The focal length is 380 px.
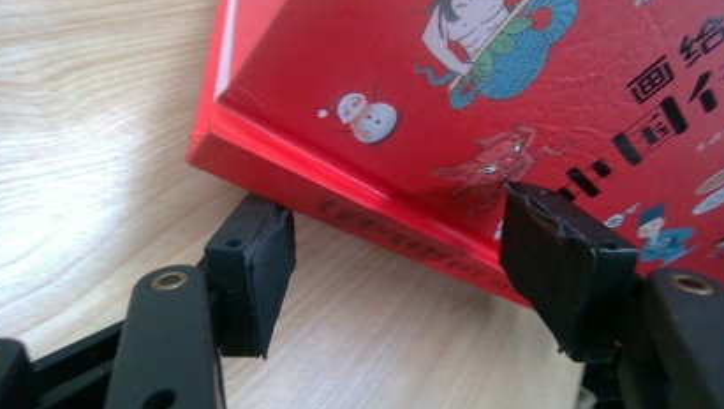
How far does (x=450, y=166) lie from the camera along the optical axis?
0.379ft

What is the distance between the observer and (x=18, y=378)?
50 millimetres

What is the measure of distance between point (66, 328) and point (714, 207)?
221 millimetres

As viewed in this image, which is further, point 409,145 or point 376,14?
point 409,145

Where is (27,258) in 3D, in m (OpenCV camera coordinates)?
(-0.097, 0.016, 0.110)

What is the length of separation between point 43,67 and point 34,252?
0.064 metres

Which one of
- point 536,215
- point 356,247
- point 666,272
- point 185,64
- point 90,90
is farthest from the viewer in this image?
point 356,247

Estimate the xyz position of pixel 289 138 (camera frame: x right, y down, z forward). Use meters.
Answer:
(-0.016, -0.015, 0.086)

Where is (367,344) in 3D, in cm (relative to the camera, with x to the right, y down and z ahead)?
(0.2, 6.5, 17.8)

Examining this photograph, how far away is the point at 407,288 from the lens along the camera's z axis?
0.207 m

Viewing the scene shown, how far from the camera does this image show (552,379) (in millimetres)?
271

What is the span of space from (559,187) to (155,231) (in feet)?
0.440

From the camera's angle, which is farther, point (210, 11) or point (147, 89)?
point (210, 11)

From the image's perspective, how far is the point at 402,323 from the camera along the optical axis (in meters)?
0.196

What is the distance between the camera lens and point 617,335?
7.5 cm

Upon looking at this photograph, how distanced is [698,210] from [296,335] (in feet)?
0.526

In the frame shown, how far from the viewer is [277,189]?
89mm

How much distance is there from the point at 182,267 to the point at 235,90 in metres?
0.036

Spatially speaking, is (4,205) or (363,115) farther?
(4,205)

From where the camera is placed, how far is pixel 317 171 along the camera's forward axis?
0.291 feet

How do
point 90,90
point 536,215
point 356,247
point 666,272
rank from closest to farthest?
point 666,272, point 536,215, point 90,90, point 356,247

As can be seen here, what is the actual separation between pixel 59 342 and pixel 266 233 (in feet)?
0.259

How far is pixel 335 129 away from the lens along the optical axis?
8.6cm
